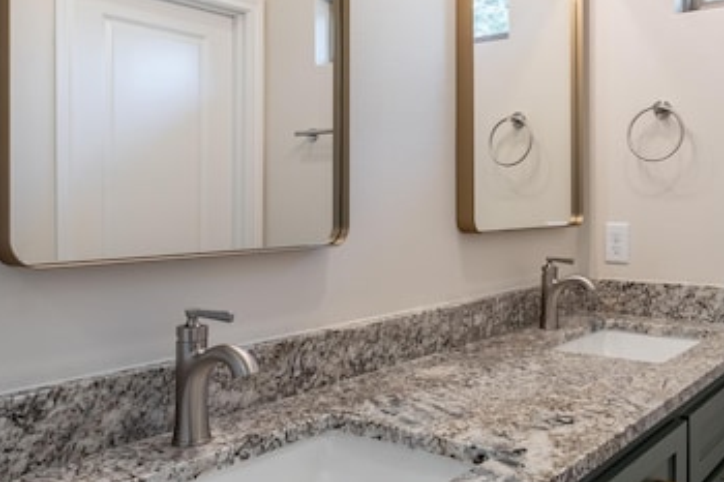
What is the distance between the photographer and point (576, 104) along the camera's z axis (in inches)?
81.5

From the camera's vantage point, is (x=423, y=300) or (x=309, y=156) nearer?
(x=309, y=156)

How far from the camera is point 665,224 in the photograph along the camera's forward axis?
78.7 inches

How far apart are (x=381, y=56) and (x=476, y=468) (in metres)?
0.86

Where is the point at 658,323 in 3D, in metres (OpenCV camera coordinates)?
(0.80, 0.22, 1.93)

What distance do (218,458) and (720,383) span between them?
3.59ft

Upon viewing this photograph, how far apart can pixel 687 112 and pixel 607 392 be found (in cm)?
102

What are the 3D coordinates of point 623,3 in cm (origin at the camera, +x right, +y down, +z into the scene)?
(76, -69, 203)

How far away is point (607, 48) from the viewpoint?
2071 millimetres

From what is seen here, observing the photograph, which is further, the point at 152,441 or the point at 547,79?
the point at 547,79

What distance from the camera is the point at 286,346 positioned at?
1.28 m

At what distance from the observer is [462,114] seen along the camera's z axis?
1.66m

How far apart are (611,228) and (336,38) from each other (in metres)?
1.15

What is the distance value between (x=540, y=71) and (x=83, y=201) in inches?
51.2

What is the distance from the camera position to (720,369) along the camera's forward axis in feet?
4.79

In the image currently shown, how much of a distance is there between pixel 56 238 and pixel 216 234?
0.24 metres

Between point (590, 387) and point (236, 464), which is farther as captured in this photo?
point (590, 387)

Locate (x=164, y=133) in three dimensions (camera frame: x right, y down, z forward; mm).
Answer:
(-283, -158, 1097)

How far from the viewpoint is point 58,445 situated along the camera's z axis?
3.28 ft

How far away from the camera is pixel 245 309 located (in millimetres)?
1243

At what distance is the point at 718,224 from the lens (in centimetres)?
190

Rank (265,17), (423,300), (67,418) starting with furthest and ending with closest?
(423,300)
(265,17)
(67,418)

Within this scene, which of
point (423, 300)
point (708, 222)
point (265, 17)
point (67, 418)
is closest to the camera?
point (67, 418)
